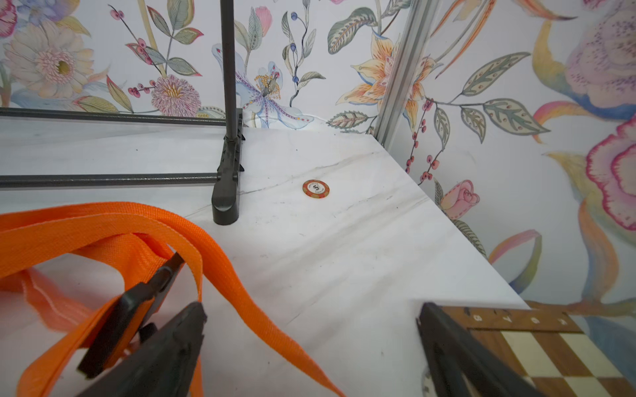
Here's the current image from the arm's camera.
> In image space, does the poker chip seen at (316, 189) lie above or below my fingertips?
Above
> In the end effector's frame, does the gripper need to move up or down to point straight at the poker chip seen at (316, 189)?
Down
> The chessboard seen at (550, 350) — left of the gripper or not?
No
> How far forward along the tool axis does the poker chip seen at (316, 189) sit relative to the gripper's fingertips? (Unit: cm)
22.9 centimeters
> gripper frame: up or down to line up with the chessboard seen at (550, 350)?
Down
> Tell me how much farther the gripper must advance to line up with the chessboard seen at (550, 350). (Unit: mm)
30 millimeters
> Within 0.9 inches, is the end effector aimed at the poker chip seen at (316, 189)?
No
